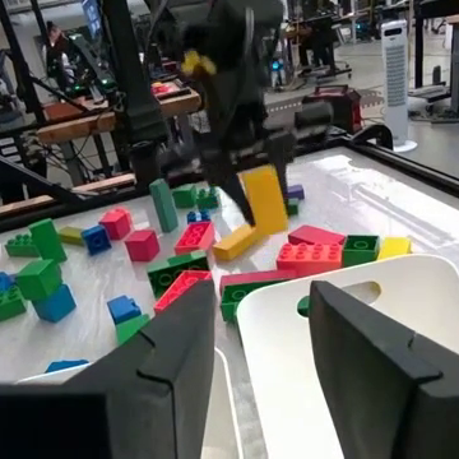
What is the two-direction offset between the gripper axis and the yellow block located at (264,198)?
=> 3.0 cm right; 5.4 cm down
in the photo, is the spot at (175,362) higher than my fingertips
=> no
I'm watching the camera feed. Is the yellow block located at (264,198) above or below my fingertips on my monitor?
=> above
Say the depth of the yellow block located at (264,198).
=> 39.2 cm
